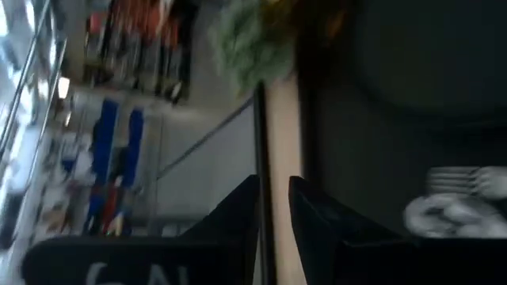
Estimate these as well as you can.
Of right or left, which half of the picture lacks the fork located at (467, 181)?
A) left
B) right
A) left
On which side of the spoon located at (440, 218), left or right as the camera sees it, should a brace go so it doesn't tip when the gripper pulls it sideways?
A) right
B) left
B) left
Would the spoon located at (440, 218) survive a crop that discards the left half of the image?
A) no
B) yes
B) yes
